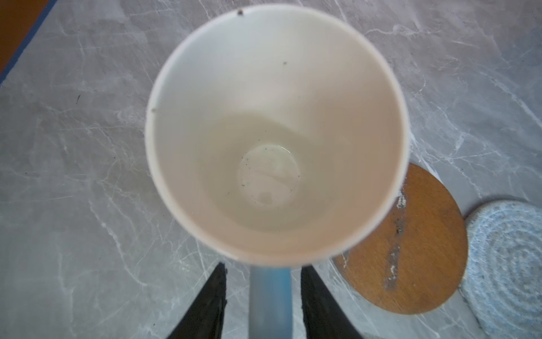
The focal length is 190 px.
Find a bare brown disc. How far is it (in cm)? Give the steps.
Pixel: (403, 267)
Endpoints: (372, 302), (454, 200)
Size in the image = √((454 − 372)² + (302 − 200)²) = 131 px
Real size ≈ 10.3 cm
Distance = focal length × real size / size in the image = 190 × 10.3 / 131 = 14.9 cm
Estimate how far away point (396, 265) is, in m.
0.145
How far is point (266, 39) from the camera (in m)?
0.072
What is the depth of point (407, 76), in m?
0.190
